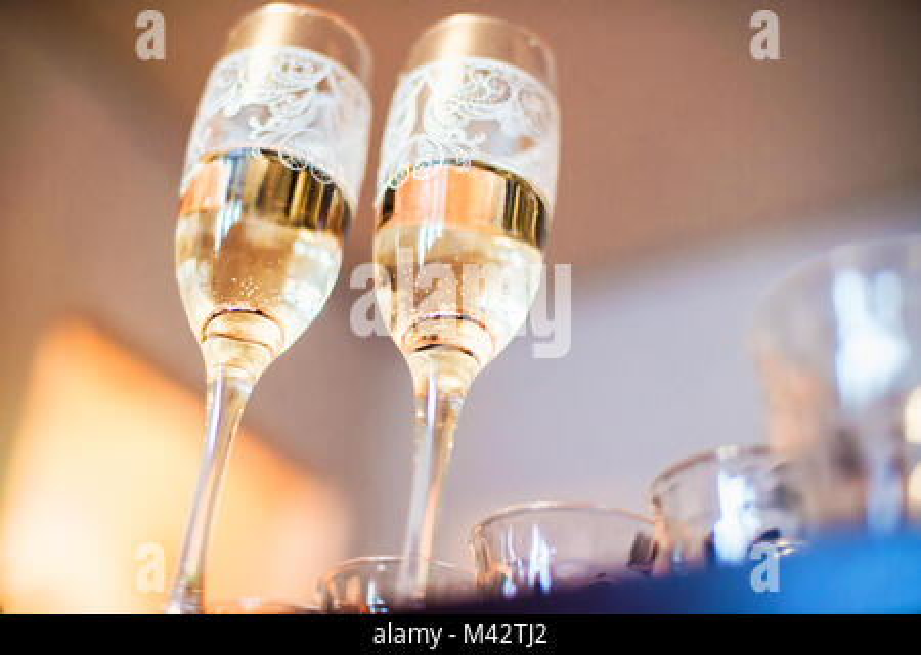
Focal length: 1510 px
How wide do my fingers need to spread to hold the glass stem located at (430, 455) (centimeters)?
about 1.2 cm
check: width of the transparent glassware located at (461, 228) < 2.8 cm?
nope
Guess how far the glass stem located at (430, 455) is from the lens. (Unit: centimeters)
about 51.9 cm
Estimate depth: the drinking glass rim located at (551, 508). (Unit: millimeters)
about 528 mm
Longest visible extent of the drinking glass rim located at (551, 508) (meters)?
about 0.063 m
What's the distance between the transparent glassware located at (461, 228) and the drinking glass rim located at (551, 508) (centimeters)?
about 10.7 cm
